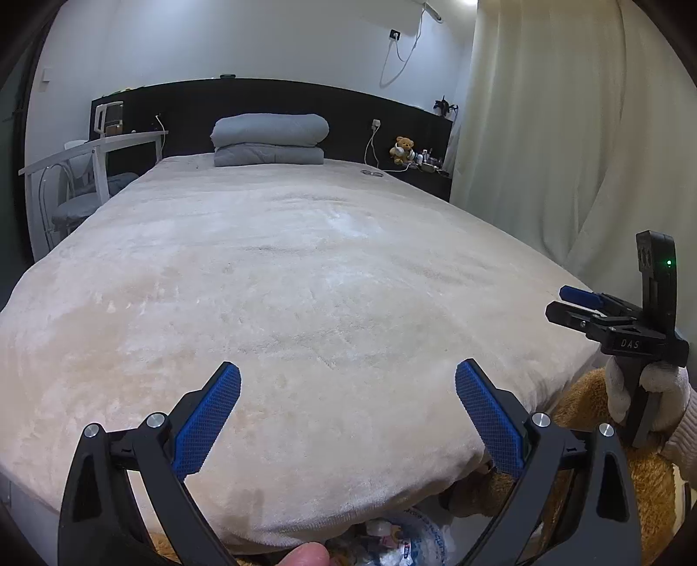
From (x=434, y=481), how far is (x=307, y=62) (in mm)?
2279

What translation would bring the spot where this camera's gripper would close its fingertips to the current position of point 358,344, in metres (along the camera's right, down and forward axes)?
(0.010, 0.025, 0.165)

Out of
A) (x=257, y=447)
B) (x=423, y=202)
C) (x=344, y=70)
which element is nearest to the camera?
(x=257, y=447)

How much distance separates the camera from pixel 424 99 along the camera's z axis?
190.4 centimetres

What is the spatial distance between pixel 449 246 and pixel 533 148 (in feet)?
4.28

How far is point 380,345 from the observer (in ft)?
0.98

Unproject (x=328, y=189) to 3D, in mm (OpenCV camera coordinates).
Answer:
(-64, -307, 773)

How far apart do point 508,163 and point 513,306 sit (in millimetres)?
1523

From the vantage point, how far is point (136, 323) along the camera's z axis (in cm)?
24.1

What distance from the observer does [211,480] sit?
0.15 m

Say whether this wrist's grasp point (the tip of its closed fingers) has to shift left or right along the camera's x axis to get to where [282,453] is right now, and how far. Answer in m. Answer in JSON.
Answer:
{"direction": "left", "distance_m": 0.054}

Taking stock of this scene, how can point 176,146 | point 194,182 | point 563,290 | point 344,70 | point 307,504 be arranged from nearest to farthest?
1. point 307,504
2. point 563,290
3. point 194,182
4. point 176,146
5. point 344,70

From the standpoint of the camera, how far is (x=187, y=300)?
0.30m

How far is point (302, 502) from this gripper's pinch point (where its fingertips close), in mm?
136

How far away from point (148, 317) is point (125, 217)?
1.434ft

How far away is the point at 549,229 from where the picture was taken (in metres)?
1.16

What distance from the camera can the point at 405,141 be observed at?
1.96m

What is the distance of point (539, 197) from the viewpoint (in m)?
1.22

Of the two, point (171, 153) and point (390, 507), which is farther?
point (171, 153)

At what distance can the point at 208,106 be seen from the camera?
133.3 centimetres

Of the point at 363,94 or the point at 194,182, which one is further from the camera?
the point at 363,94

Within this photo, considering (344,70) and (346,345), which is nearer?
(346,345)

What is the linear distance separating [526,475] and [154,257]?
0.47 m

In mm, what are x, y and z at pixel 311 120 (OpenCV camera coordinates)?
(-229, -1012, 1358)

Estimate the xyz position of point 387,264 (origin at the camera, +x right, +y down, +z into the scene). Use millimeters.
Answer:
(63, -44, 451)

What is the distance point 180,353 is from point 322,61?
85.48 inches

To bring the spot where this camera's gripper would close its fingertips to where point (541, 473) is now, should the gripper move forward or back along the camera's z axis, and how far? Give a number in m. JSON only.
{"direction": "back", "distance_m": 0.084}
